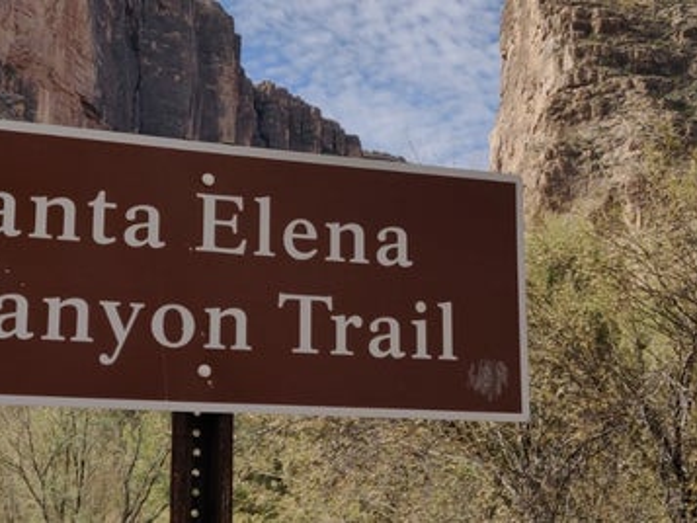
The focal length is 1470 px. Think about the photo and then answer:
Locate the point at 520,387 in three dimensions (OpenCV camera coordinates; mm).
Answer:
(304, 223, 2588)

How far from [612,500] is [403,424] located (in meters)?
2.12

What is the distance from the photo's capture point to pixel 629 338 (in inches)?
523

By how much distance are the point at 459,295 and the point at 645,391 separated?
10435mm

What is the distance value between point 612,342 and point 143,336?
36.8 feet

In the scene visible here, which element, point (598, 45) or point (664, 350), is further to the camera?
point (598, 45)

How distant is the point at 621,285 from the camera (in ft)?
44.0

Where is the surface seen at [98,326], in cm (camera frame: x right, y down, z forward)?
(-40, 10, 238)

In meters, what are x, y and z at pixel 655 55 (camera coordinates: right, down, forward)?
(14.83, -9.97, 70.45)

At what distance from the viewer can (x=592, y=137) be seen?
72141 mm

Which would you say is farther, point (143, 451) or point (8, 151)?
point (143, 451)

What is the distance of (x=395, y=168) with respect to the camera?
2.64 meters

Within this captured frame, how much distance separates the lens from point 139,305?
2.40 meters

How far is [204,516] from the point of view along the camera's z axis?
240cm

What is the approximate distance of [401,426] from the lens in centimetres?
1345

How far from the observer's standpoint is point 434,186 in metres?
2.62

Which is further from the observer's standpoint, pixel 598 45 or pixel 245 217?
pixel 598 45

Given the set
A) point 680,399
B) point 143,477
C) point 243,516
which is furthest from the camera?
point 143,477

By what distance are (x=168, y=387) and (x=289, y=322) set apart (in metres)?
0.24

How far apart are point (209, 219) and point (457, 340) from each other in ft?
1.59

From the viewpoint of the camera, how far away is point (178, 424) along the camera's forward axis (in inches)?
96.0

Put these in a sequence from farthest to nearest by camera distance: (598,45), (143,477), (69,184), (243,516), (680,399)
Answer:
(598,45)
(143,477)
(243,516)
(680,399)
(69,184)

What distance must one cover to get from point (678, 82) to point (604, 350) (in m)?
57.7
